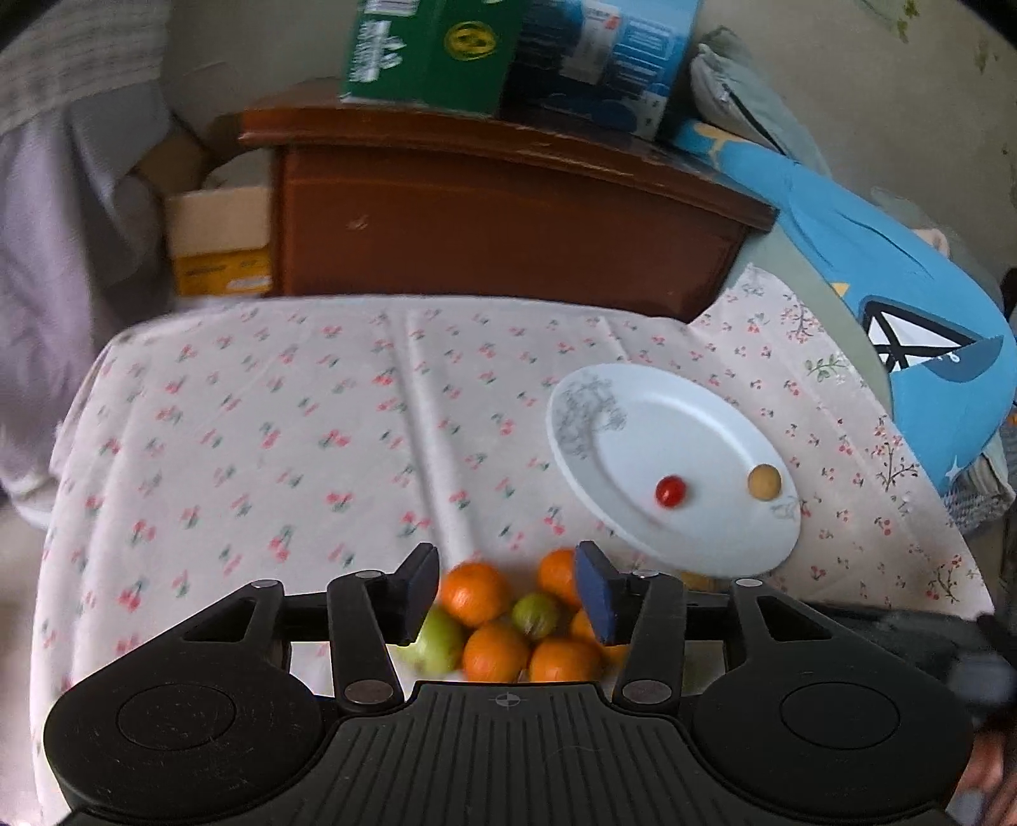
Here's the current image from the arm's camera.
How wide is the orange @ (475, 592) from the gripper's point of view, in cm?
Approximately 3.1cm

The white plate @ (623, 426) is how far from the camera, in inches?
Approximately 13.5in

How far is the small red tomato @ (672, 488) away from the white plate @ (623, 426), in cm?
Approximately 7.1cm

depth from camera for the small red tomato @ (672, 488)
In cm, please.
Approximately 28.8cm

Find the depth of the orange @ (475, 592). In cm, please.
Approximately 20.5cm

